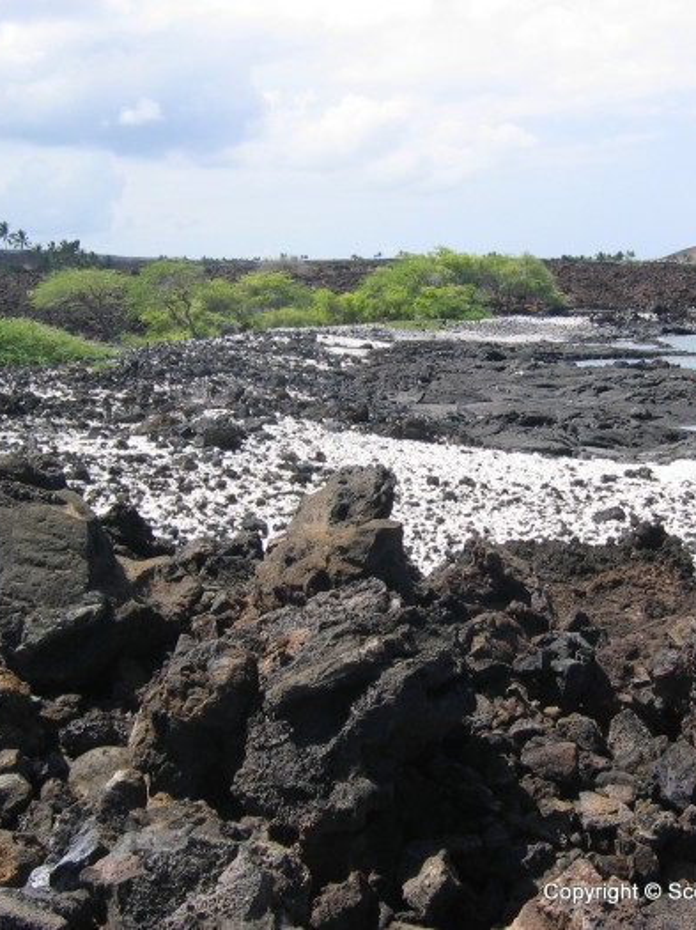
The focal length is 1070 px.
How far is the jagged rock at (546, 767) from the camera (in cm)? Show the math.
Edges: (520, 761), (579, 761)
True span ≈ 31.9 cm
Span in the image = 579 - 520 = 59 px
Depth = focal length × true span / span in the image = 1070 × 31.9 / 59 = 578.5 cm
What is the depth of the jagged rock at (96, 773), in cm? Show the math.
Edges: (72, 793), (128, 749)
True span ≈ 37.4 cm
Span in the image = √((128 - 72)² + (793 - 749)²) = 71 px
Depth = focal length × true span / span in the image = 1070 × 37.4 / 71 = 563.6 cm
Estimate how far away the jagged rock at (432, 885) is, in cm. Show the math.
Edges: (450, 859), (407, 906)
True span ≈ 27.6 cm
Span in the image = √((450 - 407)² + (906 - 859)²) = 64 px
Depth = focal length × true span / span in the image = 1070 × 27.6 / 64 = 461.4 cm
